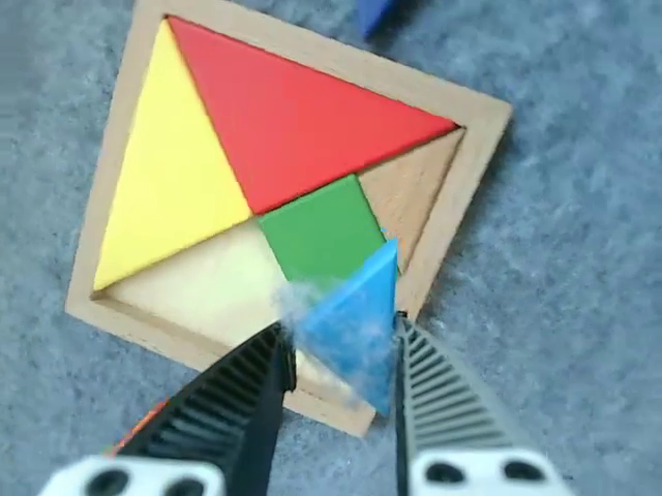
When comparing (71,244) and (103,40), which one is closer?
(103,40)

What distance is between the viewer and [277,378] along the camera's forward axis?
0.354 ft

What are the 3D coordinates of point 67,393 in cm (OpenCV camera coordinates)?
(-11.4, 6.3, 20.4)

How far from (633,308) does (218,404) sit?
13.0 centimetres

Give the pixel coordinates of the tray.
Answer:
(484, 122)

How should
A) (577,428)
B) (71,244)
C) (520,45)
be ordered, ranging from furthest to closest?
1. (71,244)
2. (577,428)
3. (520,45)

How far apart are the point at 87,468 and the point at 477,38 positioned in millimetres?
144

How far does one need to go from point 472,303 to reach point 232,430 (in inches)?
3.86

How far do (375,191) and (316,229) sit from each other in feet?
0.076

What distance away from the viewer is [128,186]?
16.5 cm

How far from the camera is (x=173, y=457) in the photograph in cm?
7.9

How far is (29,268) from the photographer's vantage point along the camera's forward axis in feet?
0.635

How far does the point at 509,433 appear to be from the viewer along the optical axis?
8.1 centimetres

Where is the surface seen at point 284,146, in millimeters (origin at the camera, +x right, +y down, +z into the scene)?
(-15, -33, 149)

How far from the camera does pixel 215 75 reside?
149mm

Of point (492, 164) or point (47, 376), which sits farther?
point (47, 376)

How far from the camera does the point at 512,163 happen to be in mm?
146

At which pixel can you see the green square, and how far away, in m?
[320,231], 0.153 m

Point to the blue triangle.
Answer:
[354,310]

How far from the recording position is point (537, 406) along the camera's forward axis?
0.160 meters
